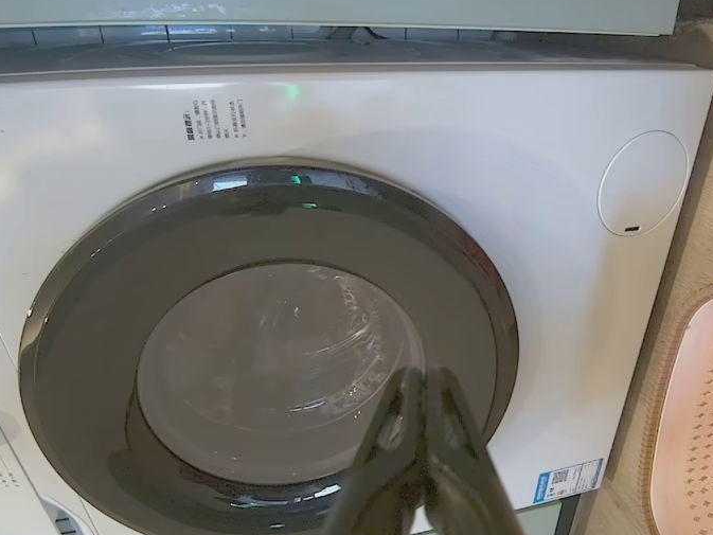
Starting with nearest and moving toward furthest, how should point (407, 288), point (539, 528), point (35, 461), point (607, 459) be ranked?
1. point (407, 288)
2. point (35, 461)
3. point (607, 459)
4. point (539, 528)

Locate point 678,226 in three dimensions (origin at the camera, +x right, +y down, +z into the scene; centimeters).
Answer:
(39.0, -5.1, 59.7)

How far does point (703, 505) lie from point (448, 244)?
362 millimetres

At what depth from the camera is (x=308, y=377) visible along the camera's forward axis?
0.60 metres

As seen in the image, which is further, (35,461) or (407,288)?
(35,461)

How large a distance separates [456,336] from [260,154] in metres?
0.26

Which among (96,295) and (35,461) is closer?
(96,295)

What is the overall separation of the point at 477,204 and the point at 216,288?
26.2 centimetres

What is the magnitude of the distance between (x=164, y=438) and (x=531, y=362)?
42.2 cm

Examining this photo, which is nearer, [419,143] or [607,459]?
[419,143]

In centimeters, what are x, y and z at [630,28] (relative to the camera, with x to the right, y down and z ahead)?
(25.6, -22.6, 47.3)

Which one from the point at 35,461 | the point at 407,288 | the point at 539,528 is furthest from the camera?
the point at 539,528

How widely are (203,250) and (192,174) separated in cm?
6.4

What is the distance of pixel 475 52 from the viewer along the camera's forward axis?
1.577ft

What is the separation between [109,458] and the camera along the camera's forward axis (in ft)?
1.76

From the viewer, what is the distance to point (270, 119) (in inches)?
17.66

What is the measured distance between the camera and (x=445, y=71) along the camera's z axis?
45.6 centimetres

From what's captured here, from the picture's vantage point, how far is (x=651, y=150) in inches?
20.32

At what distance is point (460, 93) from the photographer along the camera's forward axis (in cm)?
46.4

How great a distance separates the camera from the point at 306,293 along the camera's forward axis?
54.3 centimetres

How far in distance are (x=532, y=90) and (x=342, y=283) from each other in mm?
258

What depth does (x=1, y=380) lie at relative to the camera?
1.682ft

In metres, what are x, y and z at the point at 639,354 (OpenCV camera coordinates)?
(0.383, 0.118, 0.667)
